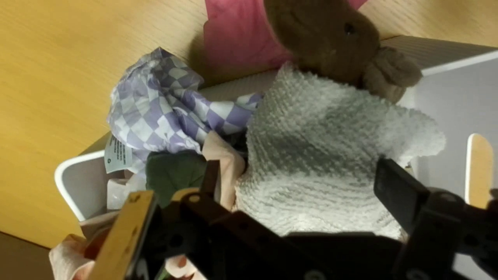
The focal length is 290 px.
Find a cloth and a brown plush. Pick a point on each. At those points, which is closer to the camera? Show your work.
Cloth: pixel (163, 118), depth ~ 20.4 cm
Brown plush: pixel (325, 32), depth ~ 14.9 cm
Compare the depths: 14.9 < 20.4
Closer: brown plush
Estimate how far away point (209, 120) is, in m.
0.211
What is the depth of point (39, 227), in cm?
48.0
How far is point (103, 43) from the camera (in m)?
0.349
